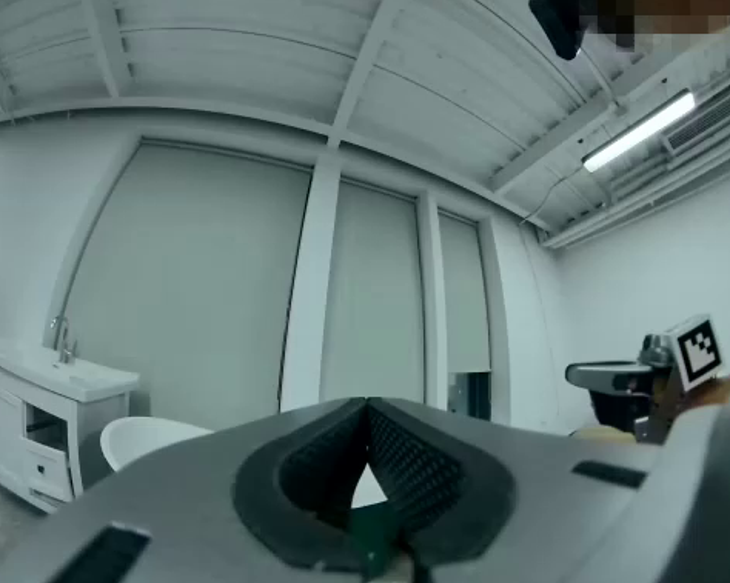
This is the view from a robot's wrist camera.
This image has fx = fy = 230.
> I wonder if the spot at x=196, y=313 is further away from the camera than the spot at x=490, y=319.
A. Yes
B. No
B
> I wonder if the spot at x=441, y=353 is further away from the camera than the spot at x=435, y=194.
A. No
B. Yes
A
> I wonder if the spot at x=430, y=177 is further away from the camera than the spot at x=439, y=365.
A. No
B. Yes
B
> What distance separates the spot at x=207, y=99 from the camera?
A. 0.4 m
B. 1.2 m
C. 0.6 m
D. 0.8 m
B
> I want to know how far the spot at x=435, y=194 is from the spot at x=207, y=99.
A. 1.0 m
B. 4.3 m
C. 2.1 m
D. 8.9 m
C
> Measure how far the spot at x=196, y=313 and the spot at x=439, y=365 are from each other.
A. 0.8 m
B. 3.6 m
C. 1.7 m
C
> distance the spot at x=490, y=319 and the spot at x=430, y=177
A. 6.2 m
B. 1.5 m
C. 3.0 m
B
